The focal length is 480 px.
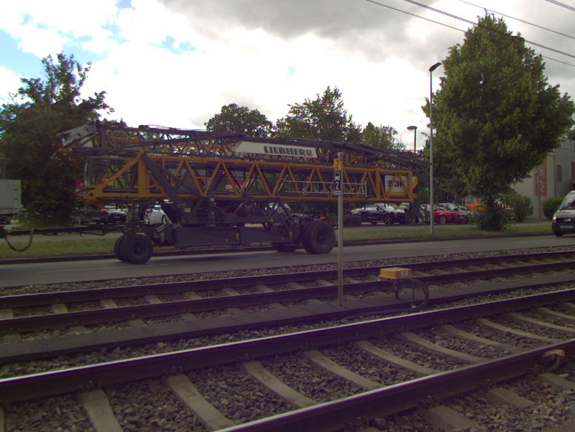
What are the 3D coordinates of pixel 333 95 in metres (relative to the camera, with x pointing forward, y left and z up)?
(29.08, -2.84, 7.15)

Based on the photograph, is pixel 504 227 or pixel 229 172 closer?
pixel 229 172

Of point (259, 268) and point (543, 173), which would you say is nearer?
point (259, 268)

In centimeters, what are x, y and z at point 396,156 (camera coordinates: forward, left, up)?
(1861, -423, 223)

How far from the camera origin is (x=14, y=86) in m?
19.8

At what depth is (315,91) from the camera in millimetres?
29976

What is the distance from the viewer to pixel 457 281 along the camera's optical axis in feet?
28.1

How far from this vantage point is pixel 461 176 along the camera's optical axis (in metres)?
26.3

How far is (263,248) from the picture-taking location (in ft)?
54.5

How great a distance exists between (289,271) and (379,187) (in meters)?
9.90

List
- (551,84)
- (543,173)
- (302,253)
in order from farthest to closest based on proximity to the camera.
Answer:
1. (543,173)
2. (551,84)
3. (302,253)

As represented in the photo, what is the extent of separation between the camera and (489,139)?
2483cm

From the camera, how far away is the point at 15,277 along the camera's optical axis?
31.8 ft

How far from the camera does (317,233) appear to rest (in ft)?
50.9

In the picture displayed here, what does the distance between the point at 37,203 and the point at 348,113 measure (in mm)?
22465

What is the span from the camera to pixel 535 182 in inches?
1641

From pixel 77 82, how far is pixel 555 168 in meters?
51.6

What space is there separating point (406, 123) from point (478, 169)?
20.8 feet

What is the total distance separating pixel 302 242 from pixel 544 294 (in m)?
10.5

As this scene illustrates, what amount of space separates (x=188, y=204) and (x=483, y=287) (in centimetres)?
940

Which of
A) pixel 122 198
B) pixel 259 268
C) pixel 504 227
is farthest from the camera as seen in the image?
pixel 504 227

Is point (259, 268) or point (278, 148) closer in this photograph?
point (259, 268)

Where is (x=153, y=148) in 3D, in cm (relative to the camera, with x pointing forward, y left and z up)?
(1310, 376, 180)
